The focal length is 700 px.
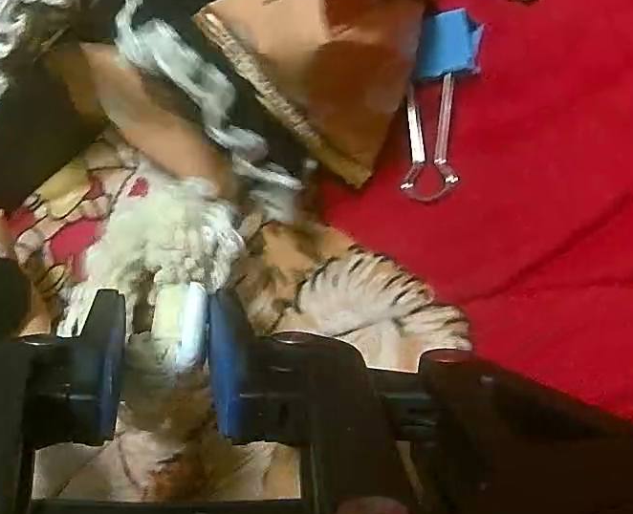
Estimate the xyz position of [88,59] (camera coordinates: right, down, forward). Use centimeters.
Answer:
(-6.0, -5.2, 17.8)

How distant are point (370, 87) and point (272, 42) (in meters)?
0.024

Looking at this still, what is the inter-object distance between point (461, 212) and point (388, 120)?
0.027 metres

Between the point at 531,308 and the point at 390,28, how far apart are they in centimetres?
6.8

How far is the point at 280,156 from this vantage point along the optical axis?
169 millimetres

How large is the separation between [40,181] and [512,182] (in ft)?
0.529

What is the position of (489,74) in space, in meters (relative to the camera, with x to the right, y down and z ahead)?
(0.043, -0.043, 0.166)

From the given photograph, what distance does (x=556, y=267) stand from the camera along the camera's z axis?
148mm

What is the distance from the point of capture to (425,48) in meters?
0.169

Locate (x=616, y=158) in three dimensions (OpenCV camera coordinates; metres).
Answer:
(0.066, -0.019, 0.145)

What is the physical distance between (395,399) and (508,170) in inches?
3.38

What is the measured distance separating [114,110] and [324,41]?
7.3cm

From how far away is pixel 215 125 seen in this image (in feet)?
0.529

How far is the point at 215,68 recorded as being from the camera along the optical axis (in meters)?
0.156

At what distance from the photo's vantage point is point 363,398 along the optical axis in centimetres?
8.4

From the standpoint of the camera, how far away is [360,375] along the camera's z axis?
9.1 cm

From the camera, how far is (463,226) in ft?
0.534

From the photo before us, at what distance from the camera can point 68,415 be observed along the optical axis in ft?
0.290
